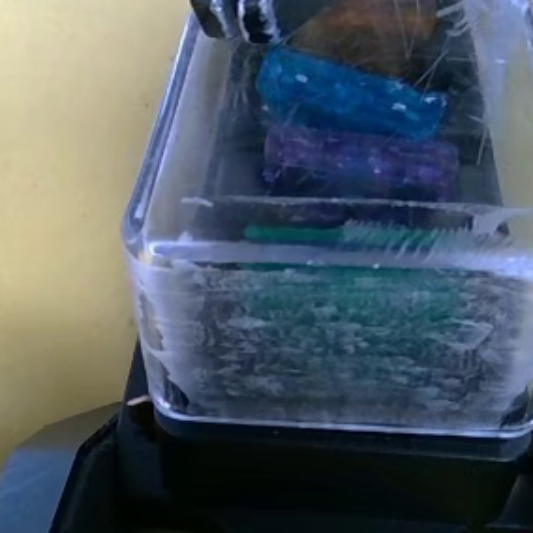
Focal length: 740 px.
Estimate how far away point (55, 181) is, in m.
0.130
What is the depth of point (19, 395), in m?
0.103
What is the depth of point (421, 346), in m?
0.067
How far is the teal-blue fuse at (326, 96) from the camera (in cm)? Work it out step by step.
Real size ≈ 1.9 cm
Edges: (259, 77), (436, 129)
Apparent size = √((436 - 259)² + (129 - 77)²) = 184 px
Depth = focal length × real size / apparent size = 740 × 1.9 / 184 = 7.6 cm
